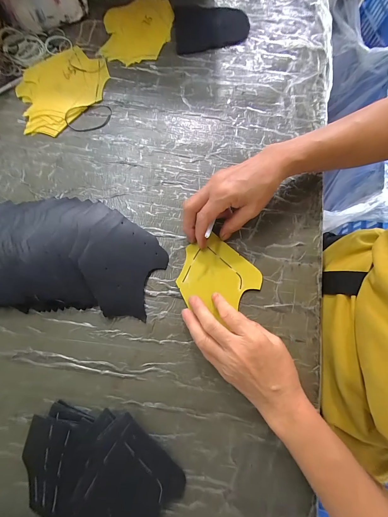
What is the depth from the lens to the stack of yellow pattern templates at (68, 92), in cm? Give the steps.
Edge pixels: (24, 130), (106, 62)
Actual span across the line of sight: about 16.9 cm
Span in pixels = sqrt((106 - 24)^2 + (130 - 62)^2) = 107 px
Focal length: about 240 px
Depth = focal length * actual span / span in pixels = 240 * 16.9 / 107 = 37.9 cm
